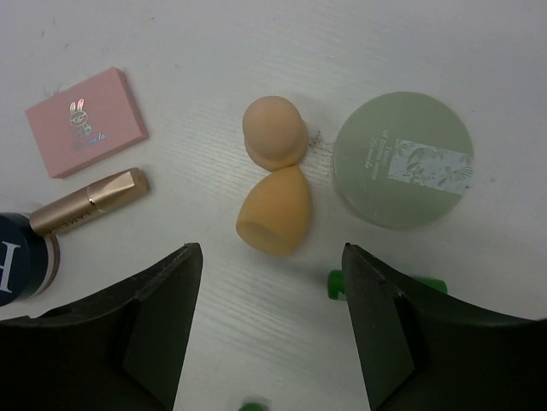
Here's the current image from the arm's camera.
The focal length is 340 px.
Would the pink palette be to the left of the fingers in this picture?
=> Yes
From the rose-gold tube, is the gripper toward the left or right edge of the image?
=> Right
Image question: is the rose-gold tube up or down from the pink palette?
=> Down
